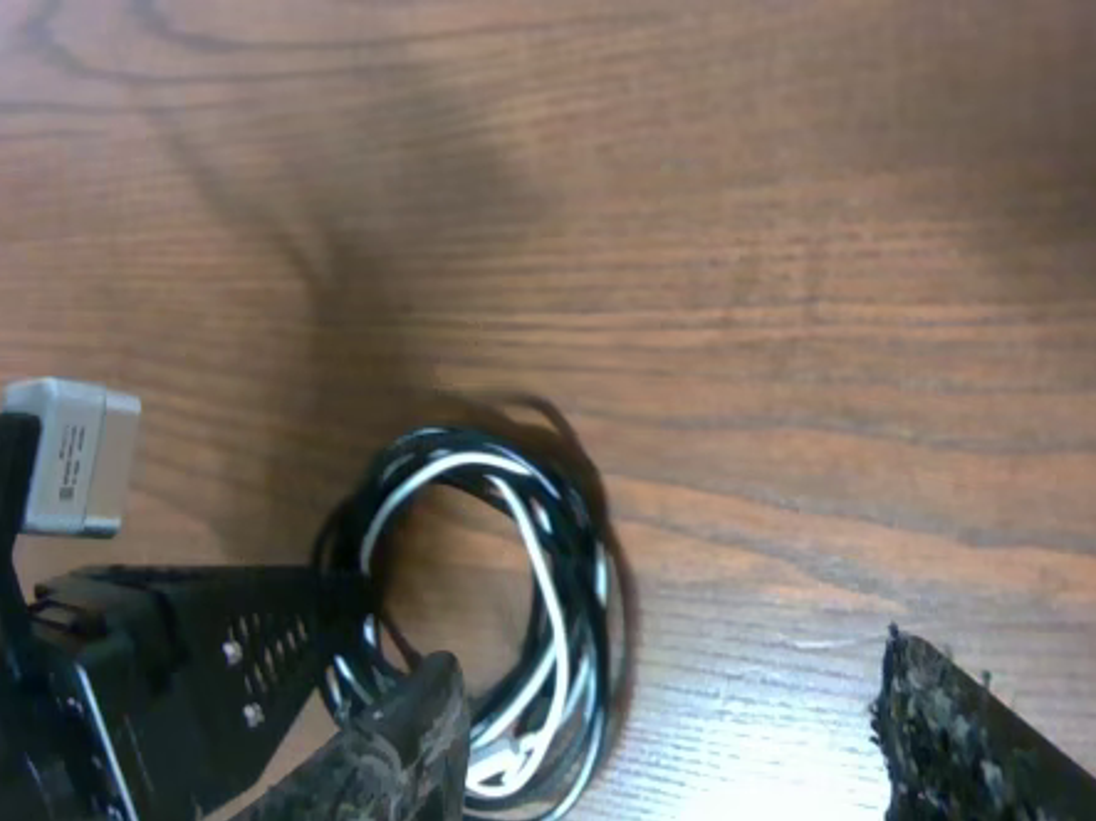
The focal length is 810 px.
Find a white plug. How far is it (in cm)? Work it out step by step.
Location: (85, 411)
Opposite edges: (60, 532), (72, 382)
Size in the image = sqrt((72 - 60)^2 + (532 - 382)^2) = 150 px
Real size ≈ 4.1 cm
Depth = focal length * real size / size in the image = 810 * 4.1 / 150 = 22.1 cm
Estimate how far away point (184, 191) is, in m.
0.365
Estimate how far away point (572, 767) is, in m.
0.261
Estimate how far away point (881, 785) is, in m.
0.231
